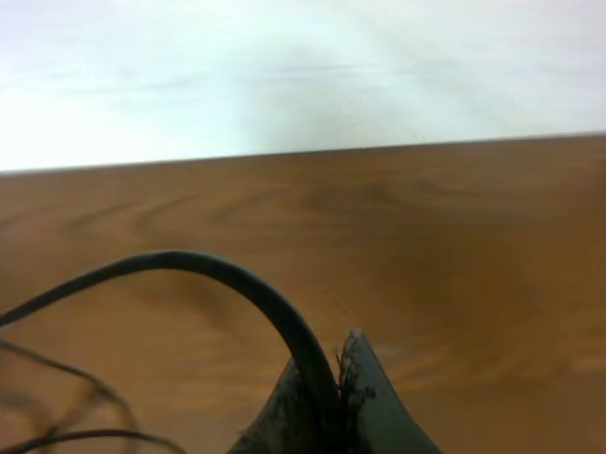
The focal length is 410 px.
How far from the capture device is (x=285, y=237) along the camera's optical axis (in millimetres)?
563

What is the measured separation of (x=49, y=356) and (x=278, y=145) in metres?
0.396

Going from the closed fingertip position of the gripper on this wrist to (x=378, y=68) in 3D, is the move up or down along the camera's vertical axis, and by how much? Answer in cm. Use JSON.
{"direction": "up", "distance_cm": 23.1}

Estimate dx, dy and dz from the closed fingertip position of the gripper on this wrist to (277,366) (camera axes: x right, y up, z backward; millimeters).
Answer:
(-34, -129, -388)

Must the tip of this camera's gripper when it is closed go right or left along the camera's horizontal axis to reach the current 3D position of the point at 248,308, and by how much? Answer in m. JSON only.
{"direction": "left", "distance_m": 0.072}

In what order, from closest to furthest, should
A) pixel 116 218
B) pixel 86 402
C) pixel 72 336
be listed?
pixel 86 402, pixel 72 336, pixel 116 218

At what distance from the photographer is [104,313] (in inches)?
20.38

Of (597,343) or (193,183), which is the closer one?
(597,343)

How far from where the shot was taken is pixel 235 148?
1.994 feet

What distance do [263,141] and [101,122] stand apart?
0.213 metres

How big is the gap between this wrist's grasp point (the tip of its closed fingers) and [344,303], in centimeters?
43.0

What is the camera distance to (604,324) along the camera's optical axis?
0.496 meters

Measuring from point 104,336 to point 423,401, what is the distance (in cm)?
38.6

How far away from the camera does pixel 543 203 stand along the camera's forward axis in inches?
22.89

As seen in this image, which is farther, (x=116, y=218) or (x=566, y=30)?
(x=116, y=218)

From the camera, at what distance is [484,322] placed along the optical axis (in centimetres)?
50.1

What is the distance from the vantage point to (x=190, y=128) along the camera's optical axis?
1.852 ft

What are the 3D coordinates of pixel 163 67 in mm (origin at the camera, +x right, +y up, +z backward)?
(-160, 184, -477)

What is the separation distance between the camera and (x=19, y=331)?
0.510 m

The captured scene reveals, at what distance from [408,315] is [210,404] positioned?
0.256 m

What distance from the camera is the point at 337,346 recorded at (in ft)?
1.612

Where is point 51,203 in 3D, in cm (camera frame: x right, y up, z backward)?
(-35.7, 3.3, -59.6)

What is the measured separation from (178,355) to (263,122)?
319mm

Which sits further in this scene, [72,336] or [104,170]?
[104,170]

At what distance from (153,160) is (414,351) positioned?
45.2cm

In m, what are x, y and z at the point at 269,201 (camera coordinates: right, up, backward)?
(-0.047, 0.037, -0.592)

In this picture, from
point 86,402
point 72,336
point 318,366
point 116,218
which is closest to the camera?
point 318,366
